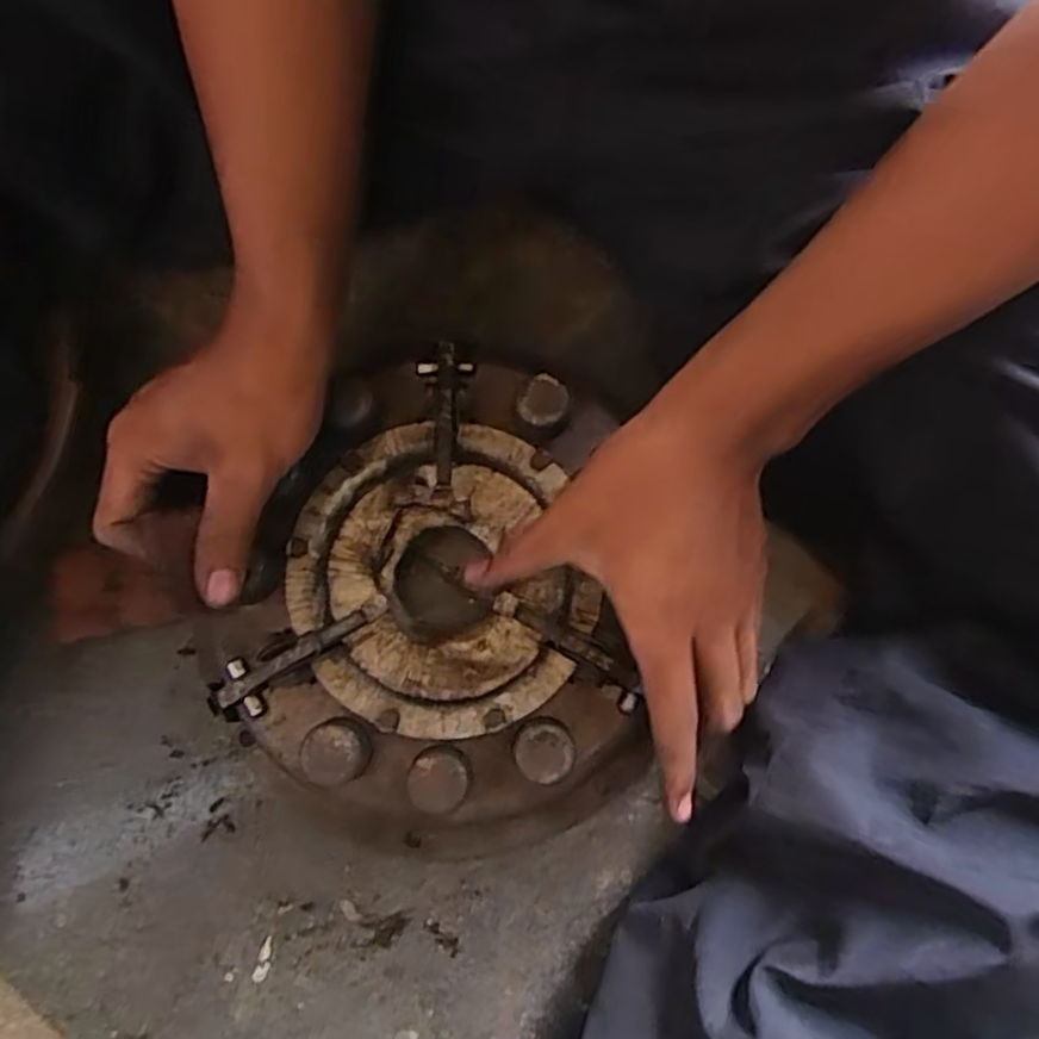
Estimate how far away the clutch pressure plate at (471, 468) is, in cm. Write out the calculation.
Edge pixels: (445, 342), (448, 855)
Real size: about 25.5 cm
Size in pixels = sqrt((448 - 445)^2 + (855 - 342)^2) = 513 px
Focal length: about 810 px
Depth = focal length * real size / size in pixels = 810 * 25.5 / 513 = 40.3 cm
